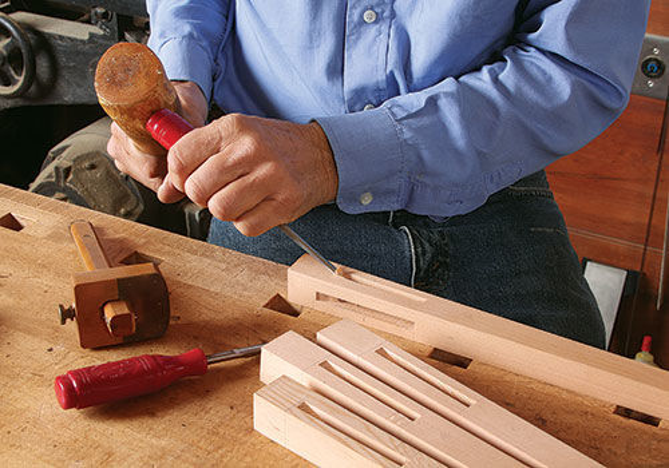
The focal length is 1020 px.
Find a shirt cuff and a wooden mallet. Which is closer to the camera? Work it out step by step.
Shirt cuff: pixel (367, 161), depth ~ 108.4 cm
Wooden mallet: pixel (134, 91), depth ~ 94.8 cm
Comparison: 94.8 < 108.4
Closer: wooden mallet
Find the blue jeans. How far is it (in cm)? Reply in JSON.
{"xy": [458, 257], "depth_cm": 125.7}
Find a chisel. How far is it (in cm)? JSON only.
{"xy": [181, 127], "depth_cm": 97.8}
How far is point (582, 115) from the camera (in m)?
1.187
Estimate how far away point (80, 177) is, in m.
1.630
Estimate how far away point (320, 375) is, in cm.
91.0
